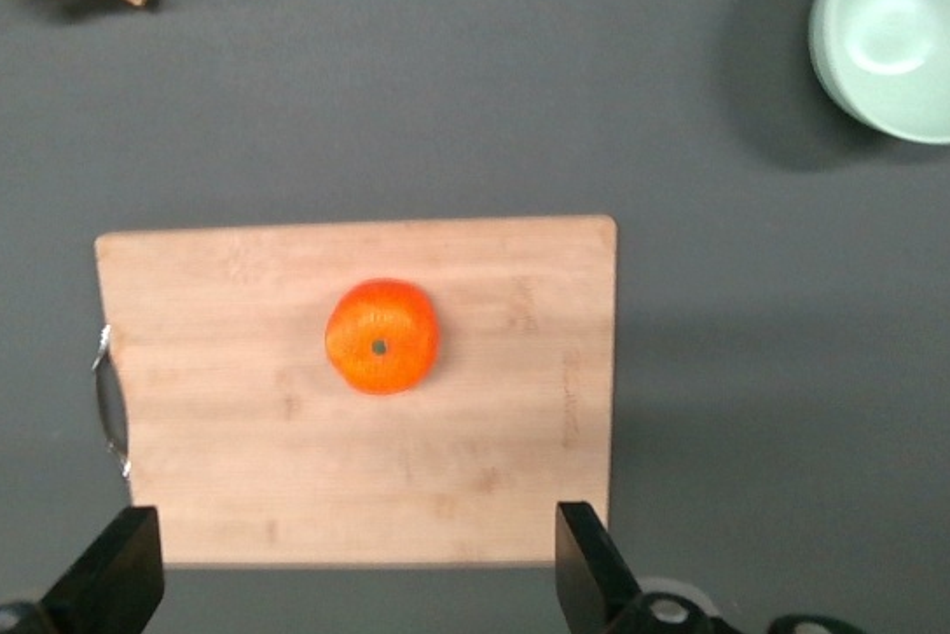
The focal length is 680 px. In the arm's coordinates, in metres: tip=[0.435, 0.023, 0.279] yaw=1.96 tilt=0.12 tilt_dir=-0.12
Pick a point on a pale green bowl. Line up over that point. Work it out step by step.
Pale green bowl: at (884, 6)
Spot straight below the gripper: (408, 326)
Gap right in the picture ≈ 0.274 m
Gap up in the picture ≈ 0.174 m
Picture right, in the arm's axes = (cos(yaw), sin(yaw)) = (cos(1.96), sin(1.96)) = (-0.379, 0.925)
Picture up, in the arm's axes = (-sin(yaw), cos(yaw)) = (-0.925, -0.379)
Move = gap right × picture right + gap up × picture up = 0.274 × (-0.379, 0.925) + 0.174 × (-0.925, -0.379) = (-0.265, 0.188) m
New position = tip + move = (0.435, 0.023) + (-0.265, 0.188) = (0.170, 0.211) m
Distance to move = √((-0.265)² + 0.188²) = 0.325 m
Already lined up (within 0.02 m)? 0.325 ≥ 0.02, so no
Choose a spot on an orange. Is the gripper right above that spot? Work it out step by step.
Orange: at (381, 336)
Spot straight below the gripper: (408, 326)
Gap right in the picture ≈ -0.015 m
Gap up in the picture ≈ -0.005 m
Picture right, in the arm's axes = (cos(yaw), sin(yaw)) = (cos(1.96), sin(1.96)) = (-0.379, 0.925)
Picture up, in the arm's axes = (-sin(yaw), cos(yaw)) = (-0.925, -0.379)
Move = gap right × picture right + gap up × picture up = -0.015 × (-0.379, 0.925) + (-0.005) × (-0.925, -0.379) = (0.010, -0.012) m
New position = tip + move = (0.435, 0.023) + (0.010, -0.012) = (0.445, 0.011) m
Distance to move = √(0.010² + (-0.012)²) = 0.016 m
Lined up (within 0.02 m)? 0.016 < 0.02, so yes
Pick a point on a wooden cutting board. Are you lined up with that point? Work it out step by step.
Wooden cutting board: at (264, 460)
Spot straight below the gripper: (408, 326)
Gap right in the picture ≈ -0.104 m
Gap up in the picture ≈ -0.109 m
Picture right, in the arm's axes = (cos(yaw), sin(yaw)) = (cos(1.96), sin(1.96)) = (-0.379, 0.925)
Picture up, in the arm's axes = (-sin(yaw), cos(yaw)) = (-0.925, -0.379)
Move = gap right × picture right + gap up × picture up = -0.104 × (-0.379, 0.925) + (-0.109) × (-0.925, -0.379) = (0.140, -0.055) m
New position = tip + move = (0.435, 0.023) + (0.140, -0.055) = (0.575, -0.032) m
Distance to move = √(0.140² + (-0.055)²) = 0.150 m
Lined up (within 0.02 m)? 0.150 ≥ 0.02, so no
